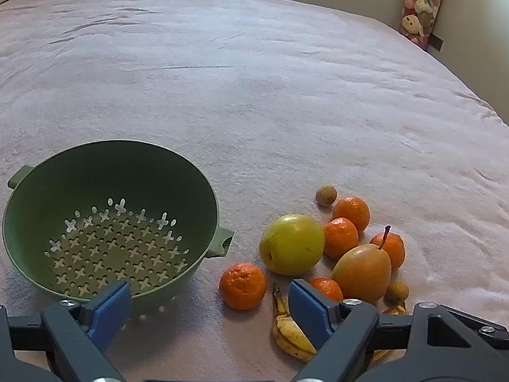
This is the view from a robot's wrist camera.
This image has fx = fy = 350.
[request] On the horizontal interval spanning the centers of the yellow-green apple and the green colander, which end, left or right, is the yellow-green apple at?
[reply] right
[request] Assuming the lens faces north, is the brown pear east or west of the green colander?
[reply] east
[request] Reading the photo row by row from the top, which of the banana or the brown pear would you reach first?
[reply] the brown pear
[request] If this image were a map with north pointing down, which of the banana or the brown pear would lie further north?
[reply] the banana
